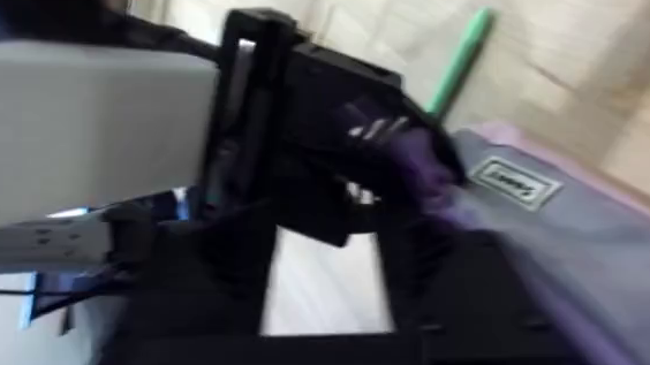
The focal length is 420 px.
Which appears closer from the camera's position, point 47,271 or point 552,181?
point 552,181

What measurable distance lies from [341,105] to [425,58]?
0.527ft

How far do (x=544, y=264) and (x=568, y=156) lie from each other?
84 mm

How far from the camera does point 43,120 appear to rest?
0.409 feet

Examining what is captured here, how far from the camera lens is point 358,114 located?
18.4 centimetres

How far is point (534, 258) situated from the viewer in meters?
0.191

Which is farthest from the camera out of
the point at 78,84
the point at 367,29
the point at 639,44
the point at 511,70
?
the point at 367,29

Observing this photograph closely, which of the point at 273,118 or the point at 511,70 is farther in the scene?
the point at 511,70

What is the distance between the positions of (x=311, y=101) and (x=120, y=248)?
39.0 cm

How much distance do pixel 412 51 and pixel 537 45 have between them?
96 millimetres

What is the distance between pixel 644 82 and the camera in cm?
21.3

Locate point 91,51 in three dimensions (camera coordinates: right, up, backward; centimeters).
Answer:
(-7.7, 4.4, -13.8)

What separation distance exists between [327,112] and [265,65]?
3.3 centimetres

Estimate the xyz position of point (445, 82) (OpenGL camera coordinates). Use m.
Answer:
(0.084, 0.070, -0.292)

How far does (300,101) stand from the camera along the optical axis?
184 mm

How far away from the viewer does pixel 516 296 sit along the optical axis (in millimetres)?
118

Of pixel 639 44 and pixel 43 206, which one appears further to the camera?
pixel 639 44

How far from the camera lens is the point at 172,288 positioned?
0.421 feet

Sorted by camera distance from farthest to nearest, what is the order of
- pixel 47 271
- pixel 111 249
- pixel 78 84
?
pixel 111 249 > pixel 47 271 > pixel 78 84

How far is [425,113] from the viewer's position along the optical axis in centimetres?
19.2

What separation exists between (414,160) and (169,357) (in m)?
0.133

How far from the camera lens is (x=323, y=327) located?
411mm

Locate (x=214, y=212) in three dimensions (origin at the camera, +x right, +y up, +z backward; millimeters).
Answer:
(-51, -14, -197)
